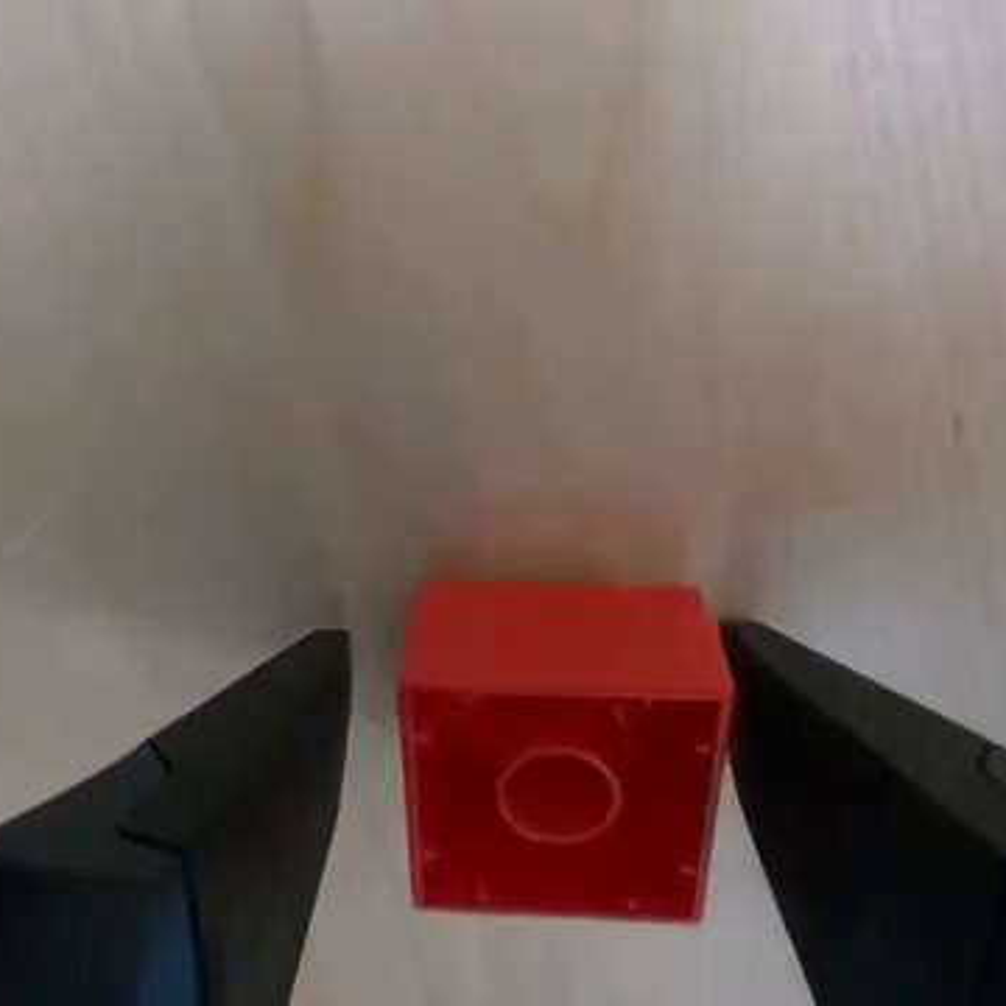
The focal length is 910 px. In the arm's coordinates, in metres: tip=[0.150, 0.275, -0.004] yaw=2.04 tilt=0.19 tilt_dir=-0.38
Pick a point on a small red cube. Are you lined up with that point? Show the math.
Small red cube: pixel (563, 747)
Going straight down, the gripper lands at: (542, 662)
Gap right in the picture ~ 0.004 m
Gap up in the picture ~ 0.007 m (measured in the arm's xy plane; from this camera angle, the point appears below the landing spot)
Picture right, in the arm's axes = (cos(yaw), sin(yaw)) = (cos(2.04), sin(2.04)) = (-0.452, 0.892)
Picture up, in the arm's axes = (-sin(yaw), cos(yaw)) = (-0.892, -0.452)
Move = gap right * picture right + gap up * picture up = 0.004 * (-0.452, 0.892) + 0.007 * (-0.892, -0.452) = (-0.008, 0.000) m
New position = tip + move = (0.150, 0.275) + (-0.008, 0.000) = (0.142, 0.275) m
Length of the move = sqrt((-0.008)**2 + 0.000**2) = 0.008 m
Lined up (within 0.02 m)? 0.008 < 0.02, so yes
